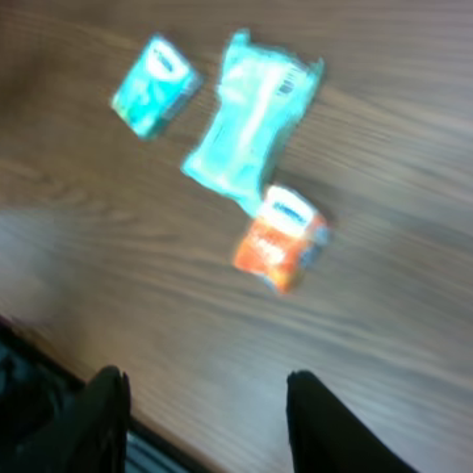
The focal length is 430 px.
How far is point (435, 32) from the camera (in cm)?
28.8
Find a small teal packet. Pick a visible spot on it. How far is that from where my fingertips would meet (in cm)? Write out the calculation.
Where the fingertips would meet: at (217, 391), depth ≈ 9.5 cm
Small teal packet: at (162, 83), depth ≈ 35.7 cm
Forward = object depth - fingertip depth = 35.7 - 9.5 = 26.2 cm
Right of the fingertips ≈ -4.7 cm
Down from the fingertips ≈ -16.1 cm
Distance = sqrt(forward^2 + right^2 + down^2) = sqrt(26.2^2 + (-4.7)^2 + (-16.1)^2) = 31.1 cm
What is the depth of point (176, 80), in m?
0.352
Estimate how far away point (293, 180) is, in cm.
34.3
